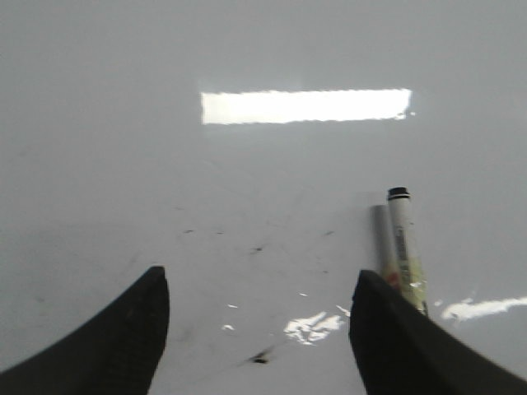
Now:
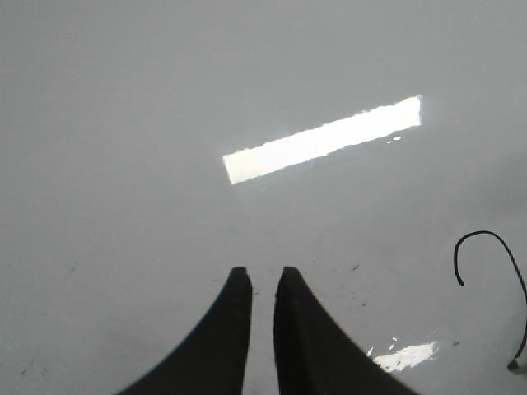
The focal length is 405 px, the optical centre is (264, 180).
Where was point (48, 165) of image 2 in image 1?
[18, 30]
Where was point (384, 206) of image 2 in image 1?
[373, 179]
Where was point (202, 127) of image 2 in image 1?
[206, 40]
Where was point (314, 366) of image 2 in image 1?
on the gripper
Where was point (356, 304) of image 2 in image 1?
[319, 269]
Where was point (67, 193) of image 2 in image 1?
[33, 68]
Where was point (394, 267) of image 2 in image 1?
[366, 242]
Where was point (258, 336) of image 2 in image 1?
[211, 276]
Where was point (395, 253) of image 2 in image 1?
[371, 230]
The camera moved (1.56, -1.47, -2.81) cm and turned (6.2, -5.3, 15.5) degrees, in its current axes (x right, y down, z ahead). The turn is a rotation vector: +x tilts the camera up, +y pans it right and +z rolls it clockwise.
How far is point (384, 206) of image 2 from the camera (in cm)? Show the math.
Same point in image 1: (373, 179)
Lens distortion: small
With the camera's turn undone = (373, 179) rotated by (-6.2, 5.3, -15.5) degrees = (416, 188)
Shift in x = 416 - 384 = 32 px
Pixels from centre = 416 - 264 = 152 px
Depth = (focal length * move right - pixels from centre * move ahead) / shift = (405 * 1.56 - 152 * (-2.81)) / 32 = (631.8 - (-427.12)) / 32 = 1058.92 / 32 = 33.1 cm
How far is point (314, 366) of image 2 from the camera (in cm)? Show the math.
Same point in image 1: it moves with the camera, so can't triangulate
Depth: about 6.9 cm
